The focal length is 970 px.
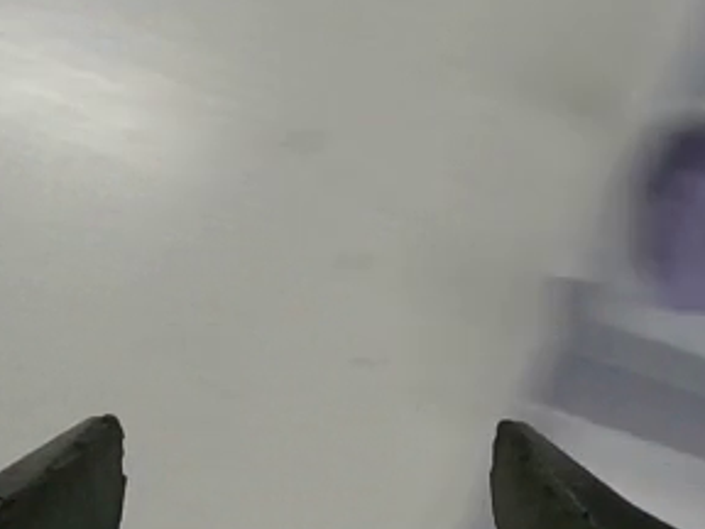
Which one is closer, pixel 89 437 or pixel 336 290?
pixel 89 437

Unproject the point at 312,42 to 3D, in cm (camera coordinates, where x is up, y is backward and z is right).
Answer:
(5.3, -23.6, -1.0)

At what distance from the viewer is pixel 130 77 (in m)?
0.25

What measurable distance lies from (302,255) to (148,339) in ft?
0.18

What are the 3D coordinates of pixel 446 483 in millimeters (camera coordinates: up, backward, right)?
(-65, -281, 28)

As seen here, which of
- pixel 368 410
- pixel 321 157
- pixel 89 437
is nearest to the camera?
pixel 89 437

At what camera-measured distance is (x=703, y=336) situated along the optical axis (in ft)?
0.81

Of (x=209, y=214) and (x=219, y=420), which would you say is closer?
(x=209, y=214)

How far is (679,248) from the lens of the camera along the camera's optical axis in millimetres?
208

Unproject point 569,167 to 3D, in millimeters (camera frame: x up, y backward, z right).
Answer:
(23, -237, 53)

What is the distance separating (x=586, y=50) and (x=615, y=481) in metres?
0.12

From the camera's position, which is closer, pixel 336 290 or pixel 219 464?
pixel 336 290

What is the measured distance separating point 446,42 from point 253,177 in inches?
2.38

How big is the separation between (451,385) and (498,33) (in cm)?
9.7

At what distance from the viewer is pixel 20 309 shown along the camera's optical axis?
0.28 metres

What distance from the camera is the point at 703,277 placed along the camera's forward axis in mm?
211

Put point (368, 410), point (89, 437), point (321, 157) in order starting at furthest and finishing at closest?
1. point (368, 410)
2. point (321, 157)
3. point (89, 437)

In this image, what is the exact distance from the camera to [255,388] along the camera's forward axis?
11.01 inches

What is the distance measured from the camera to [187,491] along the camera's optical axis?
299 mm

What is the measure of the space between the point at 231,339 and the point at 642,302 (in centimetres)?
11.3

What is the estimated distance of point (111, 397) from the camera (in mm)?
290

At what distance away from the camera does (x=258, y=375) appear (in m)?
0.28

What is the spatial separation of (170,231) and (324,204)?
0.145 feet
